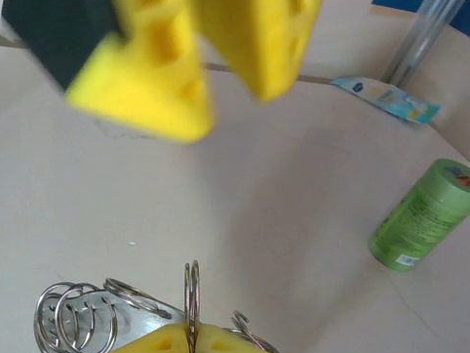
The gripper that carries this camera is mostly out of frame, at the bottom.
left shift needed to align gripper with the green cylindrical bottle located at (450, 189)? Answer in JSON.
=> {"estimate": false}
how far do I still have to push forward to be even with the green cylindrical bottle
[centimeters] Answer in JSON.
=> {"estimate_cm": 22.0}
